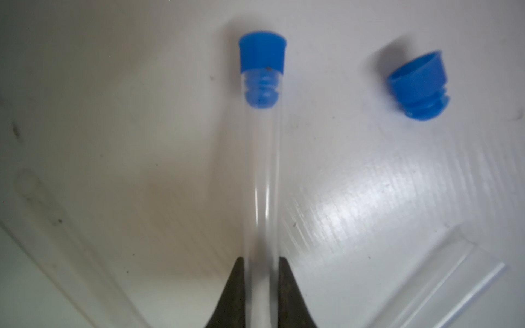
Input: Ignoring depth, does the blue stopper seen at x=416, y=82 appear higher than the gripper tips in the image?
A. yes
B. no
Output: A
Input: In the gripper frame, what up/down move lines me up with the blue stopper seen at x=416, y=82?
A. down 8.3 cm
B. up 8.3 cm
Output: B
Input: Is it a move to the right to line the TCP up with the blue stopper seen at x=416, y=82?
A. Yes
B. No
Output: A
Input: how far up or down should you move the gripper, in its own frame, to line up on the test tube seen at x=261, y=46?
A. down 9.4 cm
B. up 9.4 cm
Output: B
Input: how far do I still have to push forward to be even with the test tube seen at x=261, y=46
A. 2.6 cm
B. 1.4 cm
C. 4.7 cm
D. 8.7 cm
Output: B
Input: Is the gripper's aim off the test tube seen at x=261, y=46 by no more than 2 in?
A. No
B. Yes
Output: A
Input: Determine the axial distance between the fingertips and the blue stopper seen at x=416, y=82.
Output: 0.7 cm
